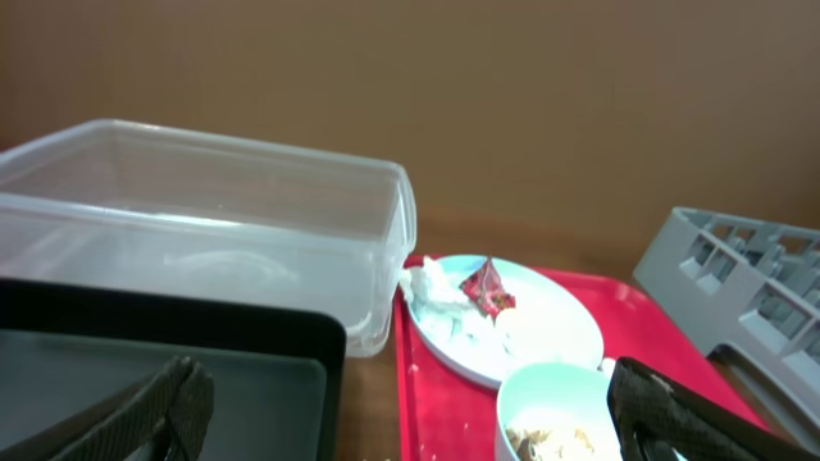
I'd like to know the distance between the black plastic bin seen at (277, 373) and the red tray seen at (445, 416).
Around 12.7 cm, point to point.

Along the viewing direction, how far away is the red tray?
The red tray sits about 29.9 cm away.

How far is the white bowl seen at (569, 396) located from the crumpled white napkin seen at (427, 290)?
That's roughly 13.7 cm.

